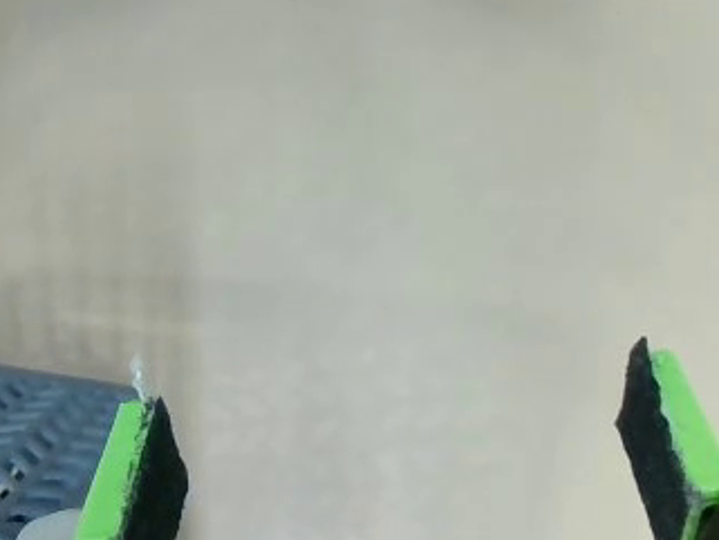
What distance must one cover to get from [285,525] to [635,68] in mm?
233

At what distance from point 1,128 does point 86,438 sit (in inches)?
5.09

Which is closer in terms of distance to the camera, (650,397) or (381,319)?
(650,397)

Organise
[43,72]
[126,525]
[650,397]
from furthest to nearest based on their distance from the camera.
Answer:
1. [43,72]
2. [650,397]
3. [126,525]

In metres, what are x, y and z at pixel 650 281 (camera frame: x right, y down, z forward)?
(0.110, 0.005, 0.294)

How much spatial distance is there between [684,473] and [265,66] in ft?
0.724

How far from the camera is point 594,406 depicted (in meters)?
0.311

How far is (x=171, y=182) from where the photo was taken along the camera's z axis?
30.3 centimetres

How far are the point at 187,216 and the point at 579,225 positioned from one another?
147 millimetres

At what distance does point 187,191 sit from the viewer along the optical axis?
30.3cm

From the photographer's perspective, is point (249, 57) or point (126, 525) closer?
point (126, 525)

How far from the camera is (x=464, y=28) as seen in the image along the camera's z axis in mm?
276

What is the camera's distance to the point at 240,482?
13.29 inches

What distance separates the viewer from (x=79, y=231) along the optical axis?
31.3 cm

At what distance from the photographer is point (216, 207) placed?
0.996ft

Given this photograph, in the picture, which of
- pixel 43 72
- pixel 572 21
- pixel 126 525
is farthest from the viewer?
pixel 43 72

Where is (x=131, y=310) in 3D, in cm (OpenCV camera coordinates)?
(-9.2, 1.7, 32.0)

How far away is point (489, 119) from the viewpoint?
284 millimetres

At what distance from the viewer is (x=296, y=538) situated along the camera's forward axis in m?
0.343

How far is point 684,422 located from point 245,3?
0.725 ft

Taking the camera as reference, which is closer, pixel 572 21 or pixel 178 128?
pixel 572 21

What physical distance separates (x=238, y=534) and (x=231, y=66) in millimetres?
201

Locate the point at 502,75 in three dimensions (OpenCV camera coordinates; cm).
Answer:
(5.1, -6.8, 27.9)
